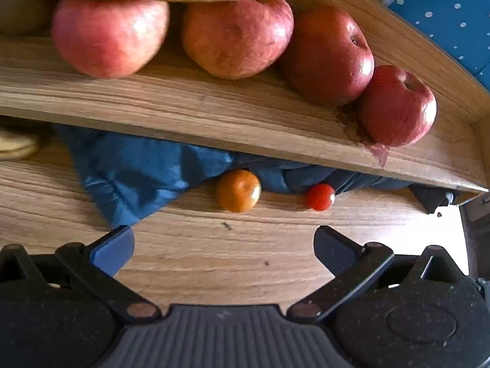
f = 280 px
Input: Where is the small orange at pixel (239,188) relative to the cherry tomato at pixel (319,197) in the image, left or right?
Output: Left
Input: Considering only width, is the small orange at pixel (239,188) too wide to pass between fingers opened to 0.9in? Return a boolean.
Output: True
